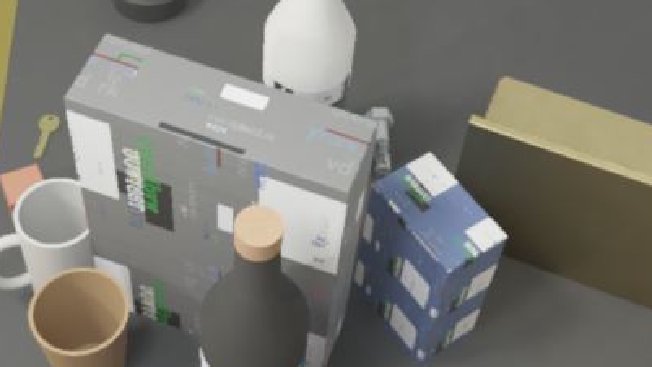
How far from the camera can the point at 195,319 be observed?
36.93 inches

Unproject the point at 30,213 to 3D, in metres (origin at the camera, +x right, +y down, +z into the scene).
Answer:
(-0.246, 0.025, 0.923)

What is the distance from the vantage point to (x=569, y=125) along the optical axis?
1.111 meters

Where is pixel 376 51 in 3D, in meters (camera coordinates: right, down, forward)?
(0.053, -0.140, 1.166)

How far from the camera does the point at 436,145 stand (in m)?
1.100

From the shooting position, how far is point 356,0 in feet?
3.959

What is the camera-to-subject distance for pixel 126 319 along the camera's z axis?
849 mm

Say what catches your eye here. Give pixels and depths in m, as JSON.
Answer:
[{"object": "laptop", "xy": [643, 215], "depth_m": 0.887}, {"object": "cup", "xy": [83, 323], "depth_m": 0.923}, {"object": "bottle", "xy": [254, 348], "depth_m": 0.739}]

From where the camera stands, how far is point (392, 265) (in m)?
0.909

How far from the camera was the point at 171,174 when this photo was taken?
77.4 cm

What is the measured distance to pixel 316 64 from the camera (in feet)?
2.965
